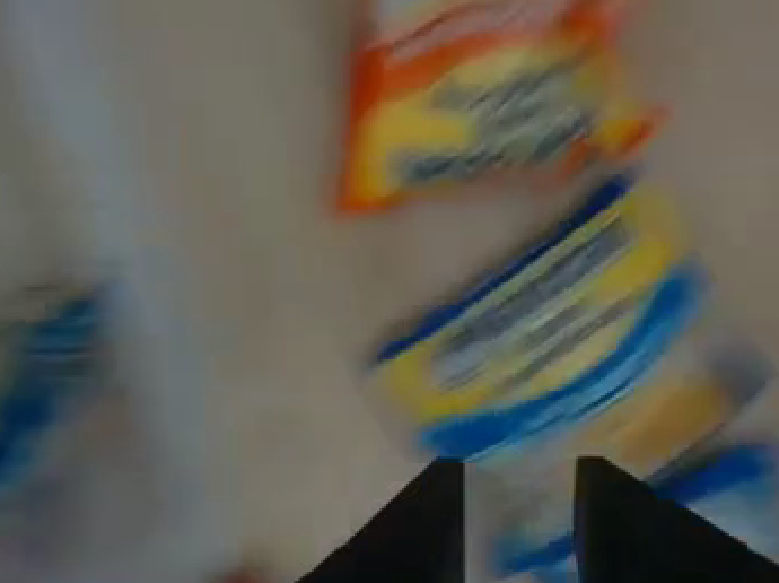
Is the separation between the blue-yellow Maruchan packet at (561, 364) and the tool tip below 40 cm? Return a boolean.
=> true
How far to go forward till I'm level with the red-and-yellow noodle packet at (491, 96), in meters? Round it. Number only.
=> 0.17
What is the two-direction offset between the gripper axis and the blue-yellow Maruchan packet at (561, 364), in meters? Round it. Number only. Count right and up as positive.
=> 0.03, -0.05
